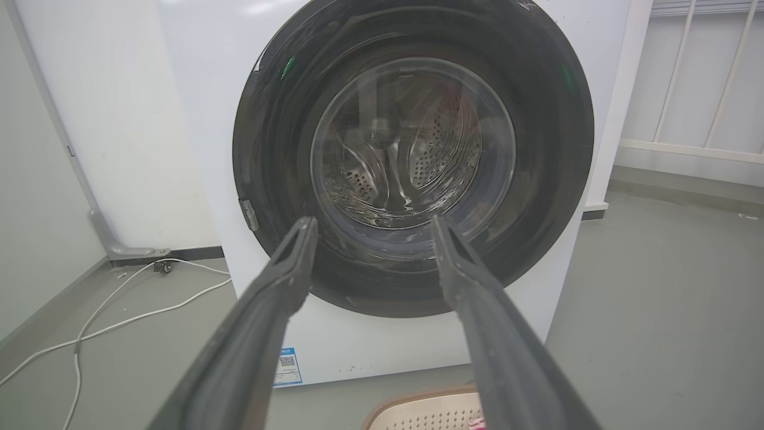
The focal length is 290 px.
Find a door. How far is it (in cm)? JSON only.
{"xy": [269, 149], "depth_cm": 38.3}
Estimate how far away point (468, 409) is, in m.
0.477
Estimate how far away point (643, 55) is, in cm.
138.9
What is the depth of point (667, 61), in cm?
133.9
